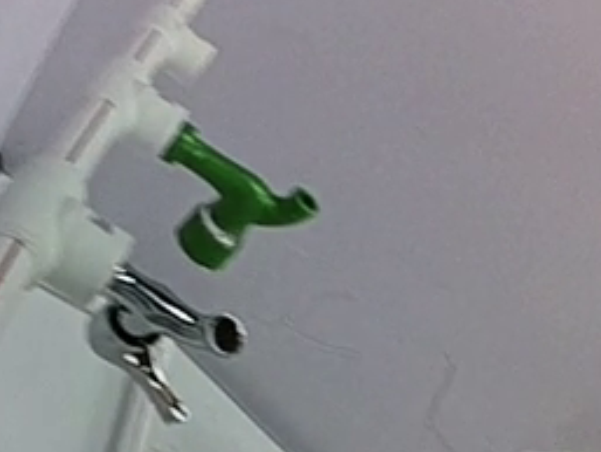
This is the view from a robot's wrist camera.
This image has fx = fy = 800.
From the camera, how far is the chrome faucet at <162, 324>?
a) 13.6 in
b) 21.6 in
a)
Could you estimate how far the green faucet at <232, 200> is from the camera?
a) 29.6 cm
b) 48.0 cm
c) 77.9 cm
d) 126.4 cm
b)
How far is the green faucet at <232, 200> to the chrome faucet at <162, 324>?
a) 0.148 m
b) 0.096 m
a)
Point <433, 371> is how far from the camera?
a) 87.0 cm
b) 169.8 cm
a)
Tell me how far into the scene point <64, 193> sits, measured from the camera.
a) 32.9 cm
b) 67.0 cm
a)
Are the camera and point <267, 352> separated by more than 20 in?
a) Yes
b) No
a)
